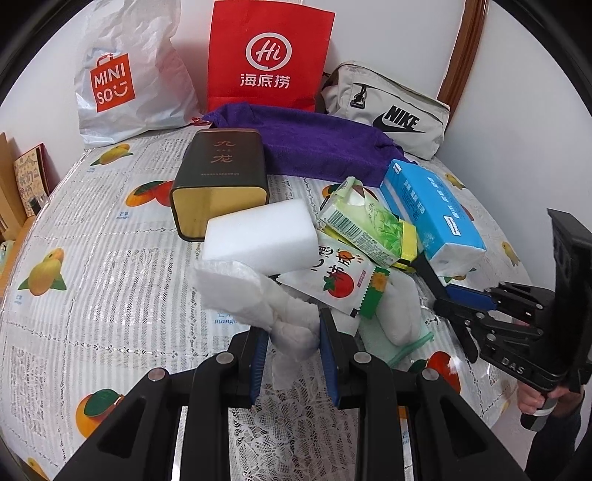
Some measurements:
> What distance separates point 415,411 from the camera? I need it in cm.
approximately 5.5 cm
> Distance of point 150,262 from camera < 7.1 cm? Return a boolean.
false
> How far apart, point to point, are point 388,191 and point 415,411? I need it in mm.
approximately 291 mm
